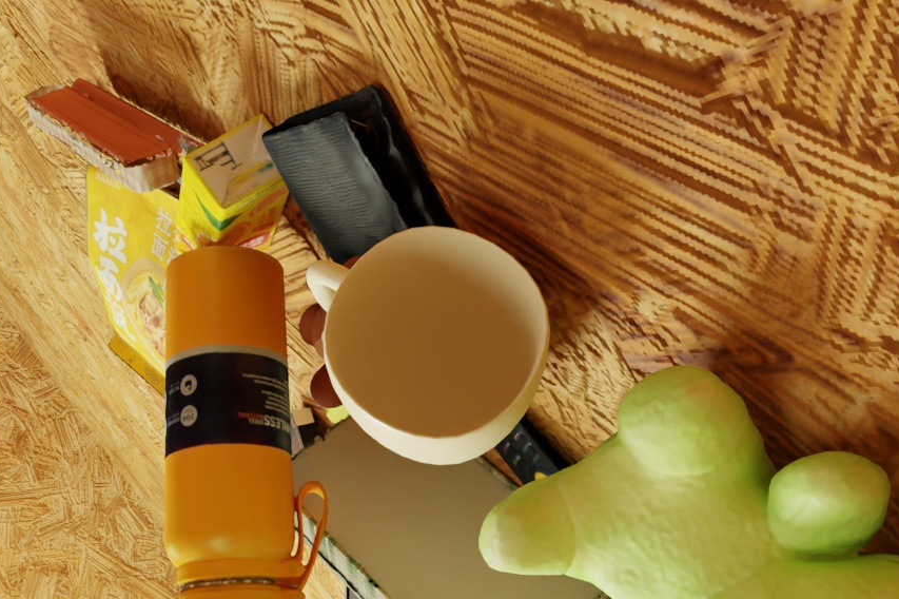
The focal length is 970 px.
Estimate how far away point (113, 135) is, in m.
0.652
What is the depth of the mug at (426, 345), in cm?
45.8
